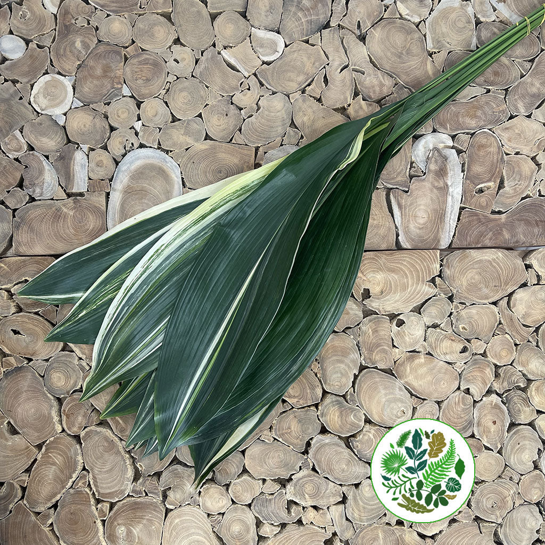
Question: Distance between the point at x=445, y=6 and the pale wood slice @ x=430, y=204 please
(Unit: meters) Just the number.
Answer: 0.226

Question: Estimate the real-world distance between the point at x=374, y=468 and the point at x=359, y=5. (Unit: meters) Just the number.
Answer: 0.522

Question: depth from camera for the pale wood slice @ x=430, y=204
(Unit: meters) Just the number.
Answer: 0.682

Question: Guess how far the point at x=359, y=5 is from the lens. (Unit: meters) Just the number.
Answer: 0.681

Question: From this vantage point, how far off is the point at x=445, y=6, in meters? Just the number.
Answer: 0.685

